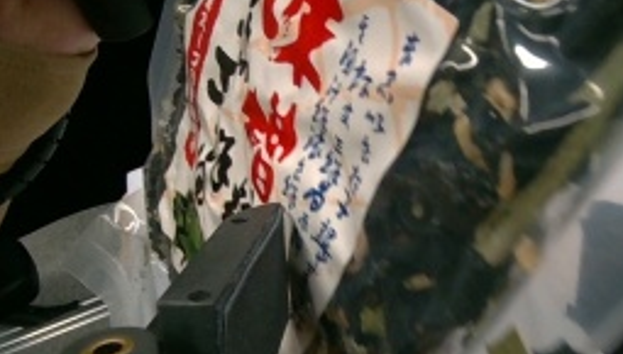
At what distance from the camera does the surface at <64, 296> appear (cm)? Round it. The camera is 146 cm from the surface at <64, 296>.
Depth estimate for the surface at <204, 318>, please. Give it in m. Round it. Somewhere near 0.07 m.
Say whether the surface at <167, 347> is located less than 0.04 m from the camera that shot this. no
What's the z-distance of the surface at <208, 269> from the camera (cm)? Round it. Roughly 8 cm.
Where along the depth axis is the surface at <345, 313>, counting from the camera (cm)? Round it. I'd say 11 cm.
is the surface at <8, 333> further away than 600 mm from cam yes
